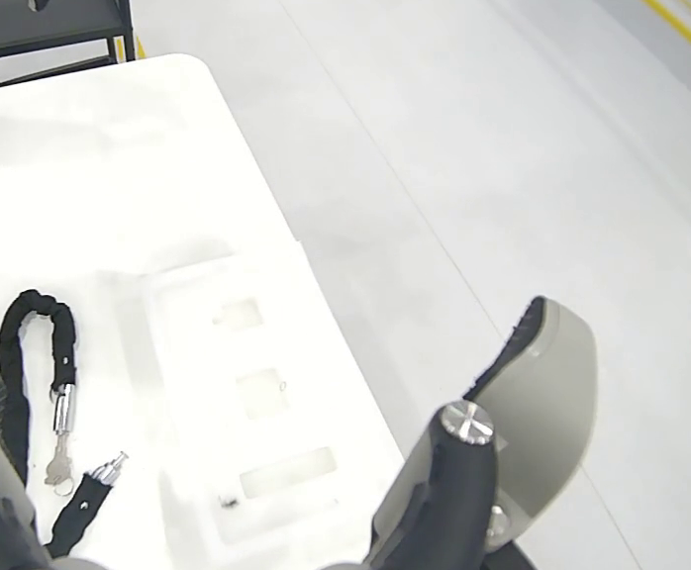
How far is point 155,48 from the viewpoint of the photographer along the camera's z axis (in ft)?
5.118

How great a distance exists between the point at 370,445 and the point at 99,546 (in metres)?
0.287

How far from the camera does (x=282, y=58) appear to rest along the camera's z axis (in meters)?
1.685

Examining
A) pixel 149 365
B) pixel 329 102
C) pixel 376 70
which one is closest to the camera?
pixel 149 365

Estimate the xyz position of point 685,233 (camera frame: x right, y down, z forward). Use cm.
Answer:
(109.5, -16.9, 177.1)

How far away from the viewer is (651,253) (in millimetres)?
1685

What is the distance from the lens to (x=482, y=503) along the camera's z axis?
7.9 centimetres

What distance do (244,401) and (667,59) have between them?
8.391 ft

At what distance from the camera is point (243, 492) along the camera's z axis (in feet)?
1.462

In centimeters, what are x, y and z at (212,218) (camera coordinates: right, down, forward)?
(-17.4, -8.7, 59.5)

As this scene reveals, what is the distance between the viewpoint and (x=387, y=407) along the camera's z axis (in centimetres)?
120.5

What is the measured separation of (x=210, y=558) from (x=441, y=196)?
1333mm

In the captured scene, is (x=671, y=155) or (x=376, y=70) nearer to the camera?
(x=376, y=70)

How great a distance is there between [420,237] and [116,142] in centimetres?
101.1

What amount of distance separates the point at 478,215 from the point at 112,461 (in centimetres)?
135.1

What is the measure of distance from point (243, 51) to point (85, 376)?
1515 millimetres

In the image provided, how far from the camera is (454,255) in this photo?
147.4 centimetres

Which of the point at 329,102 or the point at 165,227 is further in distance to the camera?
the point at 329,102

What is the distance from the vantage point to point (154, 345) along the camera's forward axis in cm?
46.8

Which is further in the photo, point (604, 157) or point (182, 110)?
point (604, 157)

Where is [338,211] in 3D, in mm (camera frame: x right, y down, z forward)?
(-32, -217, 1433)

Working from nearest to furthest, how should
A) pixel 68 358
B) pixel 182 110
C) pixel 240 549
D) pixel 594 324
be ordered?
pixel 240 549, pixel 68 358, pixel 182 110, pixel 594 324

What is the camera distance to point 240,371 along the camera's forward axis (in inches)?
19.59
